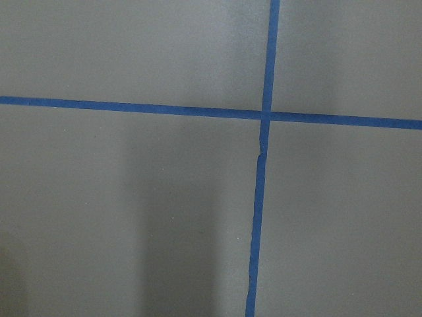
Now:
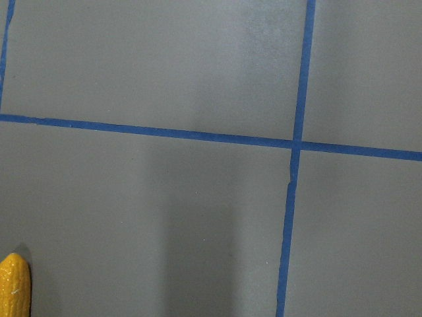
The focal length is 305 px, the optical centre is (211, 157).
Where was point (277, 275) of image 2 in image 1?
[249, 250]
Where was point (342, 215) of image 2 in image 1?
[314, 186]
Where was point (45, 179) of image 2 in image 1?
[3, 162]
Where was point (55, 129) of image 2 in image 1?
[11, 108]
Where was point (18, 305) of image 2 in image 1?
out of view
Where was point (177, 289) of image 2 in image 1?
[147, 270]
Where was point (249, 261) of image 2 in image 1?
[221, 237]
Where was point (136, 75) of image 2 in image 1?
[96, 47]
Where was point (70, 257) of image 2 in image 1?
[34, 242]
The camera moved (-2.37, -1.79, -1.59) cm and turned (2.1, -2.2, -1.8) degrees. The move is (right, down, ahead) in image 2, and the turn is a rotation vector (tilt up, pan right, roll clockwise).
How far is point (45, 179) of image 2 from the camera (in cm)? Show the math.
In image 1: (3, 162)
Lens distortion: small
With the camera's turn undone = (3, 162) rotated by (-2.1, 2.2, 1.8) degrees = (19, 167)
Shift in x = 19 - 45 = -26 px
Pixels from centre = 19 - 211 = -192 px
Depth = (focal length * move right - pixels from centre * move ahead) / shift = (305 * (-2.37) - (-192) * (-1.59)) / (-26) = (-722.85 - 305.28) / (-26) = -1028.13 / (-26) = 39.5 cm
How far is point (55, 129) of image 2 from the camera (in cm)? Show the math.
In image 1: (11, 108)
Lens distortion: small
With the camera's turn undone = (11, 108) rotated by (-2.1, 2.2, 1.8) degrees = (30, 115)
Shift in x = 30 - 55 = -25 px
Pixels from centre = 30 - 211 = -181 px
Depth = (focal length * move right - pixels from centre * move ahead) / shift = (305 * (-2.37) - (-181) * (-1.59)) / (-25) = (-722.85 - 287.79) / (-25) = -1010.64 / (-25) = 40.4 cm
